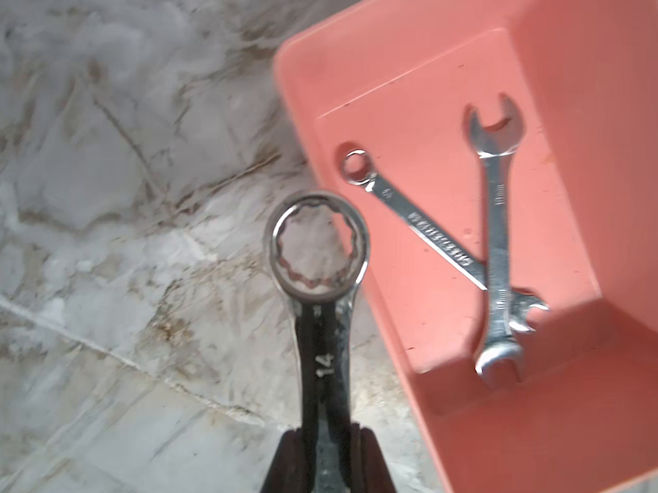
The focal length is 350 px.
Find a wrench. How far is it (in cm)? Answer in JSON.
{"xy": [366, 177], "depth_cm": 22.3}
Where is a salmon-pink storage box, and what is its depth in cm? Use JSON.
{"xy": [535, 18], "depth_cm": 19.6}
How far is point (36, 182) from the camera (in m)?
0.227
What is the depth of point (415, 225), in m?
0.226
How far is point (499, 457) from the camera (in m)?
0.208
